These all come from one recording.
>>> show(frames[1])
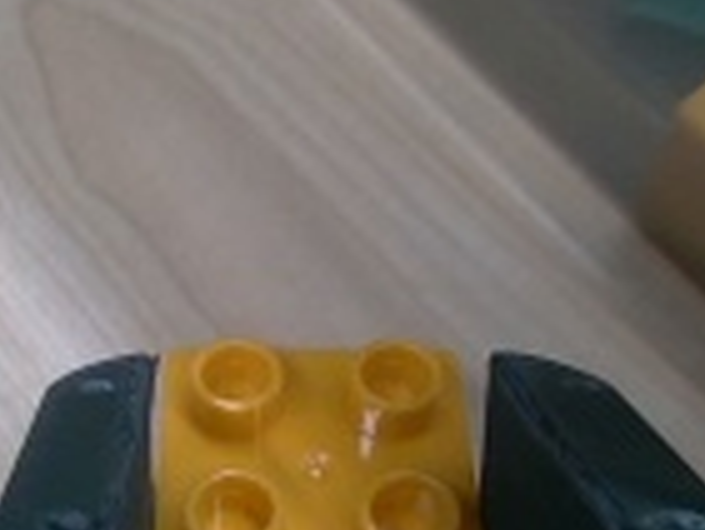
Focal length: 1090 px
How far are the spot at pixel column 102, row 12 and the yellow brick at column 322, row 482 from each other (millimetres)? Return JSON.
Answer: {"result_mm": 89}
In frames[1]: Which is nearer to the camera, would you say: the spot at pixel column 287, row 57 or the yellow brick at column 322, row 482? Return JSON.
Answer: {"result": "yellow brick at column 322, row 482"}
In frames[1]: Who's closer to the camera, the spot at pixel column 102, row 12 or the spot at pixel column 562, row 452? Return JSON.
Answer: {"result": "spot at pixel column 562, row 452"}
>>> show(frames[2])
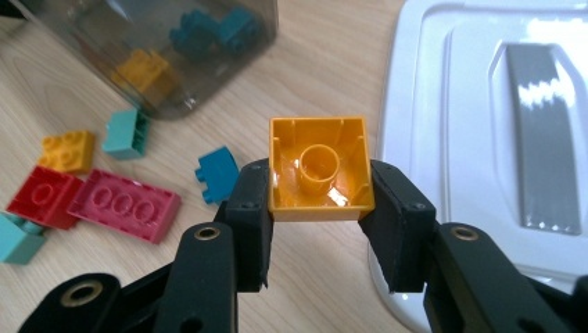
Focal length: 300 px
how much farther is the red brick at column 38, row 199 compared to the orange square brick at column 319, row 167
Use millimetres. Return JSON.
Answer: {"result_mm": 76}
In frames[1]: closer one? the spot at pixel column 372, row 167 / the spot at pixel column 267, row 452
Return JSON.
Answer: {"result": "spot at pixel column 267, row 452"}
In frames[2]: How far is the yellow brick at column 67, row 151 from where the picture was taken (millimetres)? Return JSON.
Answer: {"result_mm": 203}
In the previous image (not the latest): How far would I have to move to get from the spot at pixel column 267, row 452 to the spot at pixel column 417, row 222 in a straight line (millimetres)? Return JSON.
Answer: {"result_mm": 54}
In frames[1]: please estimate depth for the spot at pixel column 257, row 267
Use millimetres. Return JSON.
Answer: {"result_mm": 135}
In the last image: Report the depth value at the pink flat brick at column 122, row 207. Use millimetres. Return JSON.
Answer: {"result_mm": 187}
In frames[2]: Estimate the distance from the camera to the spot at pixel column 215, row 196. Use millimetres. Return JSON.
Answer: {"result_mm": 175}
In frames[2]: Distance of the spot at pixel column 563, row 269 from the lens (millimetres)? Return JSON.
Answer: {"result_mm": 141}
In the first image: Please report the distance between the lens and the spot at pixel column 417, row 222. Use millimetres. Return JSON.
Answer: {"result_mm": 140}
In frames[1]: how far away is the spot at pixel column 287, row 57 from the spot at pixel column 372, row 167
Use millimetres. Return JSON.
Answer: {"result_mm": 21}
